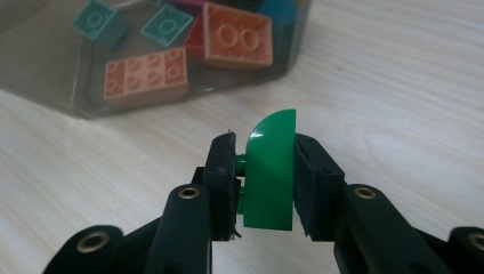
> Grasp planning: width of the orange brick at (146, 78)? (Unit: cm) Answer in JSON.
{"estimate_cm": 3.6}
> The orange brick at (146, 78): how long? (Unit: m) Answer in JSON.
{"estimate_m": 0.061}
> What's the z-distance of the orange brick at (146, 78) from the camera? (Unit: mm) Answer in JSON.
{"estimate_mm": 178}
